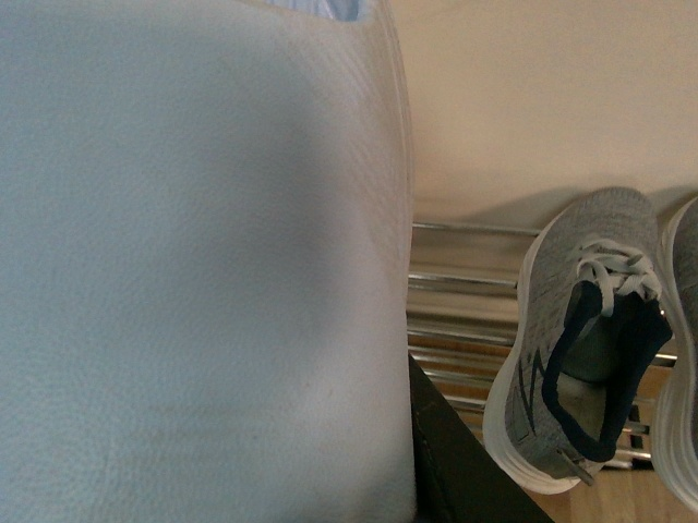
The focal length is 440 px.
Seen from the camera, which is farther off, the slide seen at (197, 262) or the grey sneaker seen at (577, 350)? The farther one is the grey sneaker.
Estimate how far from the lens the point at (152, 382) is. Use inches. 2.3 in or so.
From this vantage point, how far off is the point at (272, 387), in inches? It's about 2.5 in away.
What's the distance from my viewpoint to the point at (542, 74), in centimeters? It's 30.8 cm away.
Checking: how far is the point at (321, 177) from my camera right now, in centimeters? That's 6.9 cm.
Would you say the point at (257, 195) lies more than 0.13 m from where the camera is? No.
